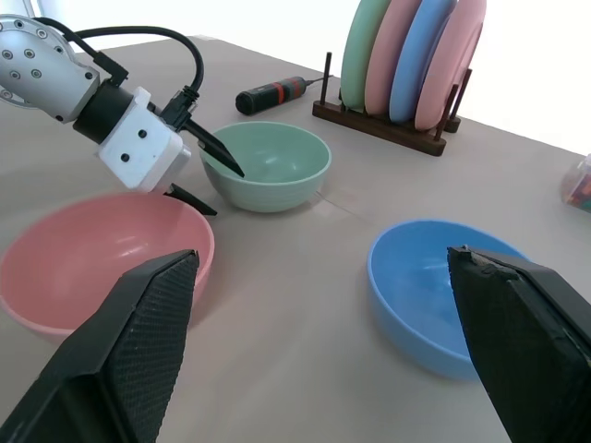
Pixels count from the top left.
depth order pixel (x=100, y=257) vs pixel (x=572, y=214) - farther:
pixel (x=572, y=214)
pixel (x=518, y=173) → pixel (x=199, y=346) length (centimetres):
46.4
pixel (x=489, y=368) or pixel (x=358, y=145) nearer camera:
pixel (x=489, y=368)
